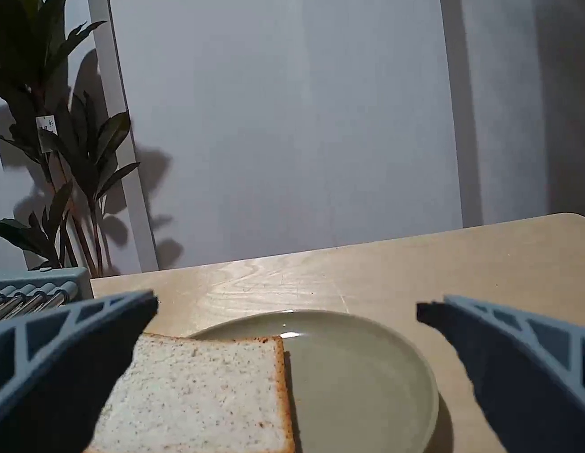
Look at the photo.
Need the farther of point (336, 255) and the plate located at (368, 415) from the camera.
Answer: Point (336, 255)
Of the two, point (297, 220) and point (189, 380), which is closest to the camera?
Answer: Point (189, 380)
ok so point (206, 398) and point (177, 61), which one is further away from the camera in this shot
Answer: Point (177, 61)
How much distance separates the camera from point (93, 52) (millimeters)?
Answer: 1526 mm
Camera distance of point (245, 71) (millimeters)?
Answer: 1723 mm
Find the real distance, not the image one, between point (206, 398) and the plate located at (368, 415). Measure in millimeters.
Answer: 94 mm
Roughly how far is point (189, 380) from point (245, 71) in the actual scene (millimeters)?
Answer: 1626 mm
